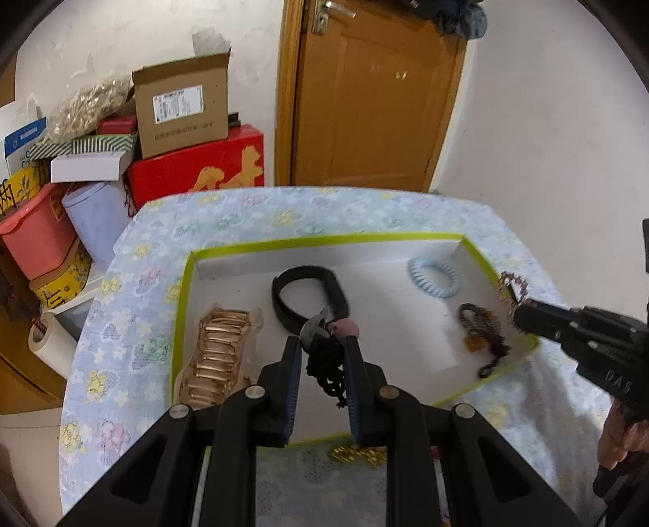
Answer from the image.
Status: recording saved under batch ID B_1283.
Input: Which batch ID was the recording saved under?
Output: The recording was saved under batch ID B_1283.
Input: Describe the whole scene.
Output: A table with a pale blue floral cloth holds a white tray with a green rim, and small accessories such as bands and a clear packet lie on it. Black gripper arms reach in from the bottom and right, and a few fingers show at the right edge. Behind the table are stacked boxes and bins on the left, a closed brown door and pale walls.
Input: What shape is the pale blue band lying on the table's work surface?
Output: A round ring
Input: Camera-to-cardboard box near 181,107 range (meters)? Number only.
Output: 0.466
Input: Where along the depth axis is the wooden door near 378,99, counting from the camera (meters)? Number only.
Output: 0.837
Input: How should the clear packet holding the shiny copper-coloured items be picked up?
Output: Grip it gently by a side edge so the thin plastic doesn't tear and the contents aren't squashed.
